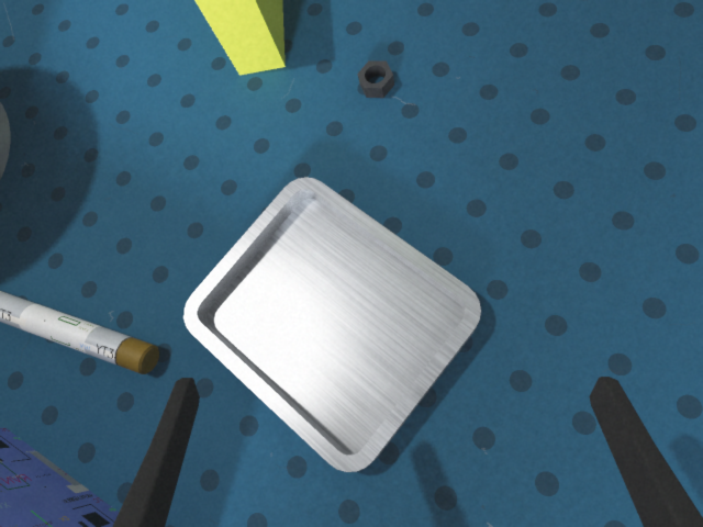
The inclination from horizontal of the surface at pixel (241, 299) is 0°.
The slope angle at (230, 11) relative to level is 90°.
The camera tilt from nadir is 19°.
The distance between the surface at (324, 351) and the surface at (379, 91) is 13.3 cm.
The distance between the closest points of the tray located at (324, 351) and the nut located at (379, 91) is 5.6 cm.
